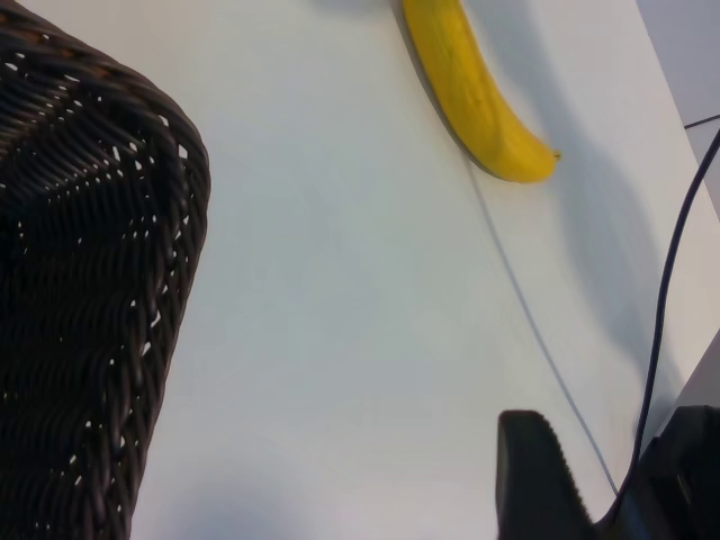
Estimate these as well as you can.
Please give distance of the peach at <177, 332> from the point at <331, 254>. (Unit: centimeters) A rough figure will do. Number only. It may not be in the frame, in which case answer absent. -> absent
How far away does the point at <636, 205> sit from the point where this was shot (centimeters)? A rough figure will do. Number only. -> 65
